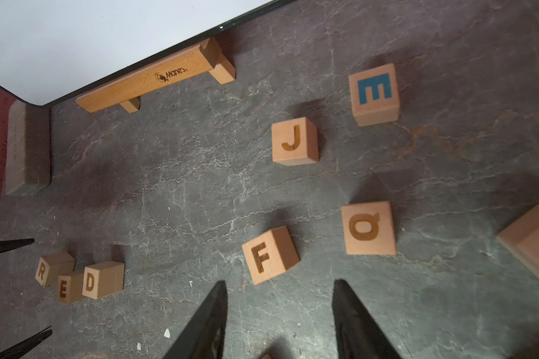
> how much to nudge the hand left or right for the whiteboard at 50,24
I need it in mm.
212 mm left
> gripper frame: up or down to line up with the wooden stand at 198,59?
up
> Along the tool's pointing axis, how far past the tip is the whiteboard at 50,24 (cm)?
approximately 18.2 cm
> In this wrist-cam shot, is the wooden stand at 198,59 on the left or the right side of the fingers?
left
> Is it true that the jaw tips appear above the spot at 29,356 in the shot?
yes
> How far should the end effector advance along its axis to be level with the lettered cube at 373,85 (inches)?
approximately 3.9 in
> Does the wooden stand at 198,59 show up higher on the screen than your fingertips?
yes
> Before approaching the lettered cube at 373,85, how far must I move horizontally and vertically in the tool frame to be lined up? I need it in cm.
6.3 cm right, 6.1 cm up
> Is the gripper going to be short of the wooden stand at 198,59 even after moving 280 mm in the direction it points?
no
